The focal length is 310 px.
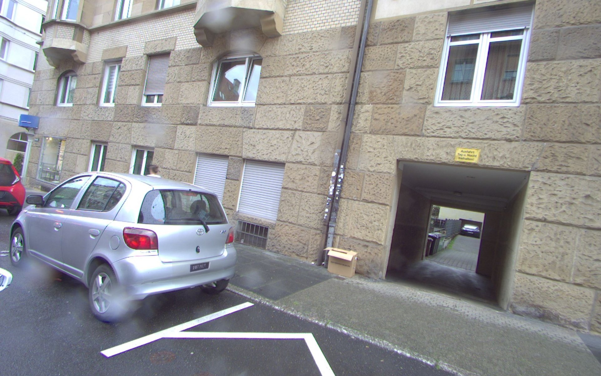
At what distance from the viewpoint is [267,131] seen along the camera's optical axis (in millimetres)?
7869

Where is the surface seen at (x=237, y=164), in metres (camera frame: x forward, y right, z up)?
(8.34, -1.74, 0.83)

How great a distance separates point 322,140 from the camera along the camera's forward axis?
7.07 m

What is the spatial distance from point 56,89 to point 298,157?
14.2m

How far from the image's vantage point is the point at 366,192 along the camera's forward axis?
643cm

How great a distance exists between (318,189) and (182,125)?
5.28 metres

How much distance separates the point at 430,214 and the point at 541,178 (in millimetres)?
9908

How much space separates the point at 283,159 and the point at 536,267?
5.32 m

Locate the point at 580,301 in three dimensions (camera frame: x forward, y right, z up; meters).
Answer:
(4.65, 4.19, -1.53)

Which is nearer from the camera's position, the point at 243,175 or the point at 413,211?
the point at 243,175

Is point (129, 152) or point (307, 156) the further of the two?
point (129, 152)

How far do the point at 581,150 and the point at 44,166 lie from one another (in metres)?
19.6

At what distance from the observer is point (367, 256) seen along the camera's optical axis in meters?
6.31

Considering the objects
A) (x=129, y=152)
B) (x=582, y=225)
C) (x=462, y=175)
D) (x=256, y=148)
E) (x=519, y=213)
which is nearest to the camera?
(x=582, y=225)

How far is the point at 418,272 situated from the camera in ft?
33.6

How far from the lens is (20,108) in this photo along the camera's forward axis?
26.9 metres

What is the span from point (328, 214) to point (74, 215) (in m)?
4.43

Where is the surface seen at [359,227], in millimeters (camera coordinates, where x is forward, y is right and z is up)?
(6441, 1202, -610)

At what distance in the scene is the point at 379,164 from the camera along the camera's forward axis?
636 centimetres

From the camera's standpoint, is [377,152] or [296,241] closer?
[377,152]

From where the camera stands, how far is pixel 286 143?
24.8 feet

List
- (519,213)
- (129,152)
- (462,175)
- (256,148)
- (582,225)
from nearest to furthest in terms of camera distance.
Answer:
(582,225) < (519,213) < (462,175) < (256,148) < (129,152)

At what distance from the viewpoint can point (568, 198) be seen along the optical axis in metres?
4.80
